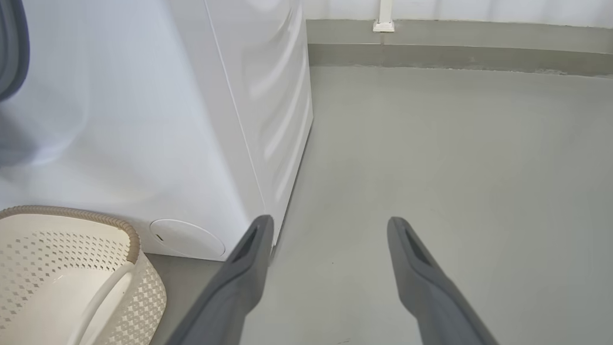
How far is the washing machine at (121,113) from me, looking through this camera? 9.5 inches
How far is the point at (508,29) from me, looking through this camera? 30.6 inches
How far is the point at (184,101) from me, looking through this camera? 8.7 inches
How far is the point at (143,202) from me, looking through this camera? 12.9 inches
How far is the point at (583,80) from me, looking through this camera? 26.2 inches
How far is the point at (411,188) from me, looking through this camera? 19.1 inches
